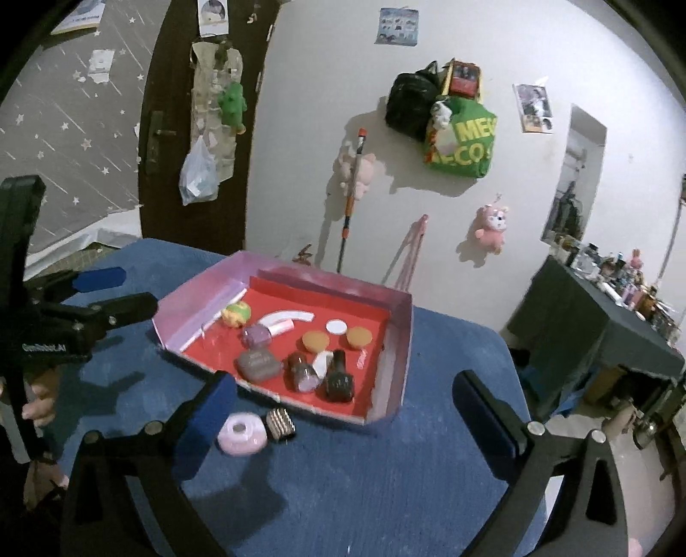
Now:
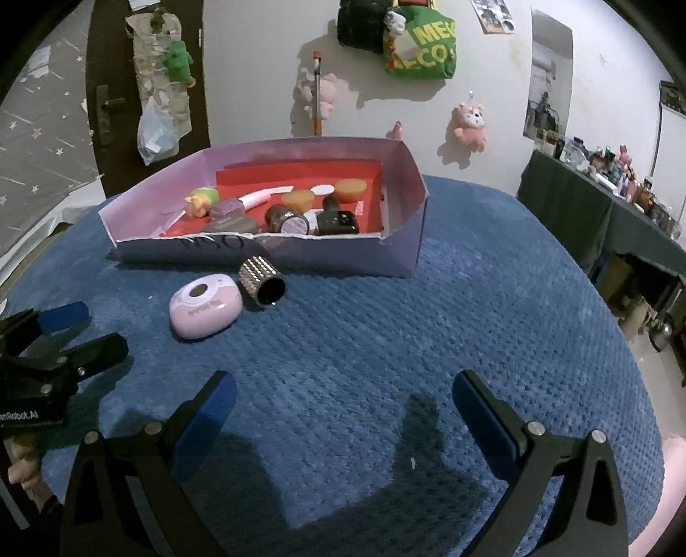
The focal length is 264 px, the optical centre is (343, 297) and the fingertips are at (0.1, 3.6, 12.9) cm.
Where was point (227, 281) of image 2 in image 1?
[259, 425]
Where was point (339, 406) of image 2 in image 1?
[317, 515]
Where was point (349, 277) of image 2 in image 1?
[339, 431]
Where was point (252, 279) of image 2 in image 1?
[276, 429]
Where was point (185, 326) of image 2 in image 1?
[228, 449]
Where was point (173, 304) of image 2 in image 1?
[221, 433]
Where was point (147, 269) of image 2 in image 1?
[187, 372]
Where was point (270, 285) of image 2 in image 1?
[287, 436]
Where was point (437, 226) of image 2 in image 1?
[418, 384]
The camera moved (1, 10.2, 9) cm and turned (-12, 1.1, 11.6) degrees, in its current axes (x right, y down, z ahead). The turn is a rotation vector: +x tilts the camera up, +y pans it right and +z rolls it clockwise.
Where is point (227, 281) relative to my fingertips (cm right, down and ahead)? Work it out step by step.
In image 1: (259, 425)
Lens distortion: too large to triangulate
Estimated depth ~ 16.2 cm
Right of the camera ~ -7.6 cm
Down from the camera ~ -1.0 cm
Offset = (right, down, depth) - fingertips = (-7.6, -1.0, 16.2) - (0.1, 3.6, 12.9) = (-7.7, -4.6, 3.3) cm
Between the fingers? no
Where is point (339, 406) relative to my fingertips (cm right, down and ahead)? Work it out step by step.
In image 1: (317, 515)
Lens distortion: too large to triangulate
Estimated depth ~ 12.3 cm
Right of the camera ~ -0.2 cm
Down from the camera ~ 5.4 cm
Offset = (right, down, depth) - fingertips = (-0.2, 5.4, 12.3) - (0.1, 3.6, 12.9) = (-0.3, 1.8, -0.6) cm
Between the fingers? maybe
